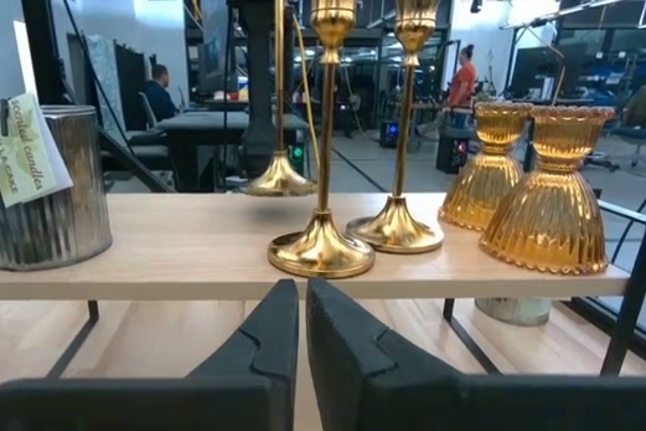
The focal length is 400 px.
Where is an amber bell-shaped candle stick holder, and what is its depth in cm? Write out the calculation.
Pixel: (544, 231)
Edges: (542, 271), (549, 108)
Apparent size = sqrt((549 - 542)^2 + (271 - 108)^2) = 163 px
Actual size: about 9.5 cm
Depth = focal length * actual size / apparent size = 400 * 9.5 / 163 = 23.3 cm
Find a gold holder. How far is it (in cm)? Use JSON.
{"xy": [396, 234], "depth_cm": 26.9}
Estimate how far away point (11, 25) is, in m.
4.456
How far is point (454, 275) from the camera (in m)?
0.232
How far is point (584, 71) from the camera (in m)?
4.127
